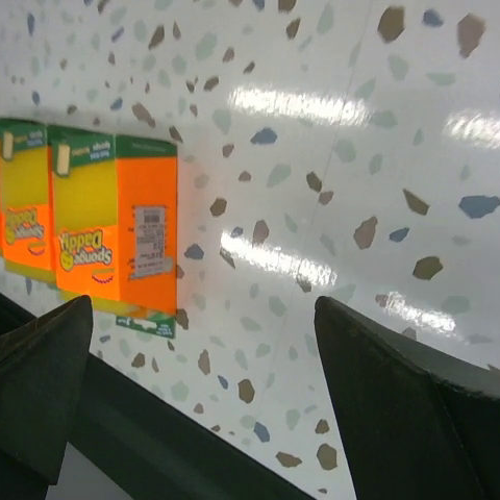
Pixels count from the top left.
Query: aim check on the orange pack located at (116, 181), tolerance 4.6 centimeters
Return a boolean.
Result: False
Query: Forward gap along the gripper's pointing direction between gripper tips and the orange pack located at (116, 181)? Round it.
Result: 0.13 meters
